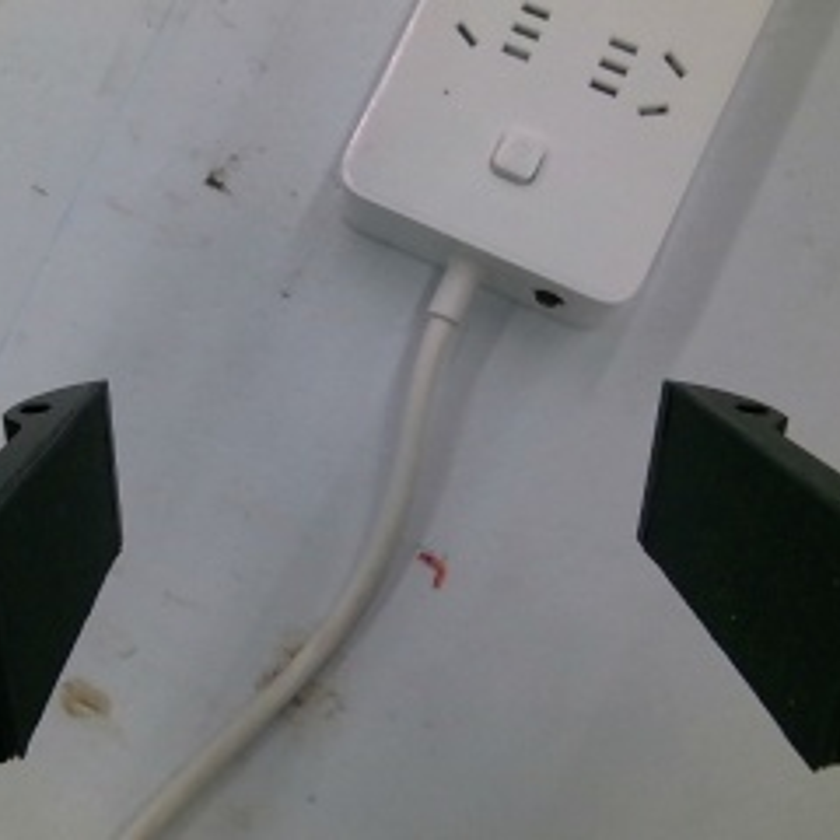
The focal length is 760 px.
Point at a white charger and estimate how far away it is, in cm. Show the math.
Location: (544, 110)
Opposite edges: (404, 42), (690, 173)
Span in the image = √((690 − 404)² + (173 − 42)²) = 315 px
True span ≈ 8.4 cm
Distance from the camera = focal length × true span / span in the image = 760 × 8.4 / 315 = 20.3 cm
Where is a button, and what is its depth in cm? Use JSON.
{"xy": [519, 155], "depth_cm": 20.1}
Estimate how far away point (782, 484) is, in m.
0.082
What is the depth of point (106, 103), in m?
0.246
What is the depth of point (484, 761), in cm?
21.9
